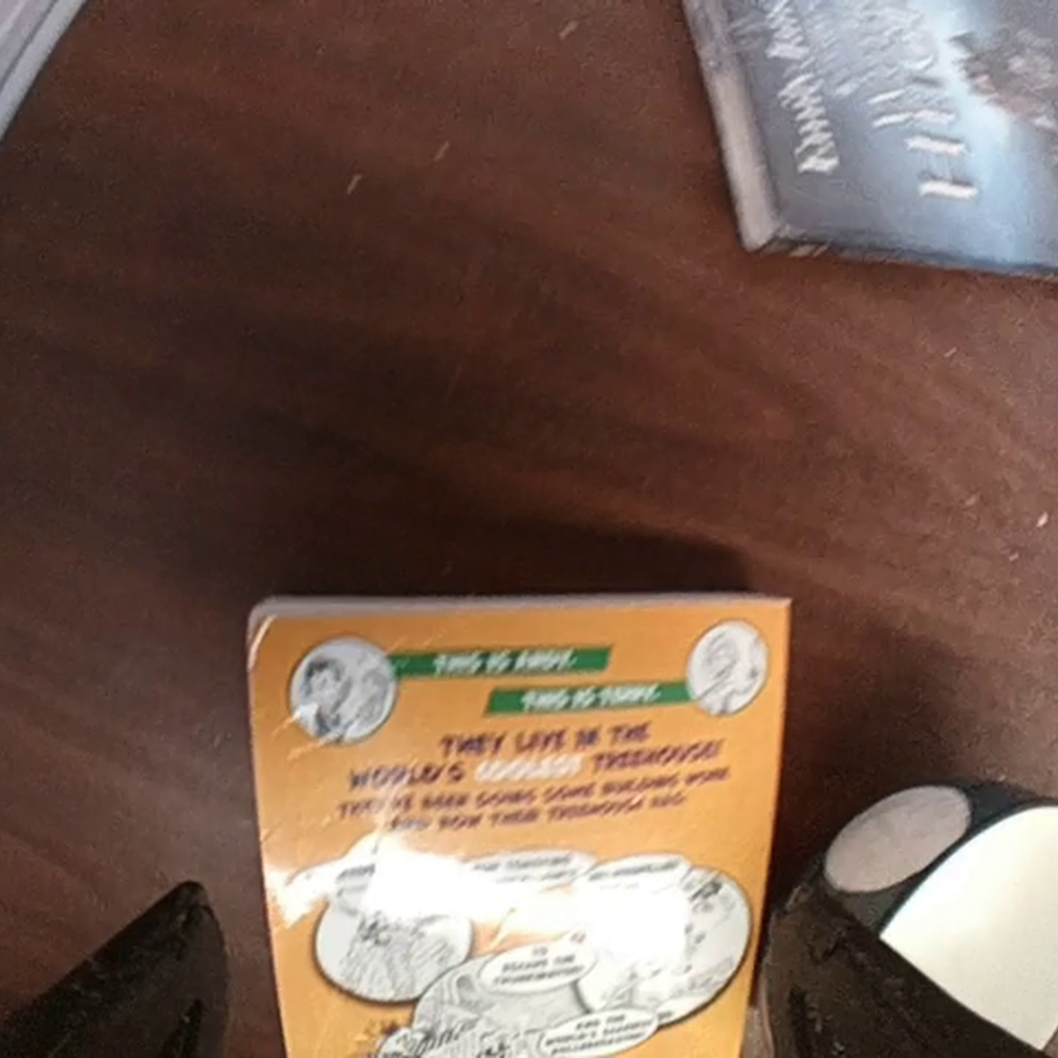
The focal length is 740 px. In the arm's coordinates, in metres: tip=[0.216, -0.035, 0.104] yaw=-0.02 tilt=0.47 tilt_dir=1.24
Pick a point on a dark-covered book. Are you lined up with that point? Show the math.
Dark-covered book: pixel (959, 133)
Spot straight below the gripper: (452, 797)
Gap right in the image ≈ 0.164 m
Gap up in the image ≈ 0.194 m
Image right, in the arm's axes = (cos(yaw), sin(yaw)) = (cos(-0.02), sin(-0.02)) = (1.000, -0.020)
Image up, in the arm's axes = (-sin(yaw), cos(yaw)) = (0.020, 1.000)
Move = gap right × image right + gap up × image up = 0.164 × (1.000, -0.020) + 0.194 × (0.020, 1.000) = (0.168, 0.191) m
Goal = tip + move = (0.216, -0.035) + (0.168, 0.191) = (0.384, 0.156) m
Distance to move = √(0.168² + 0.191²) = 0.254 m
Lined up (within 0.02 m)? 0.254 ≥ 0.02, so no
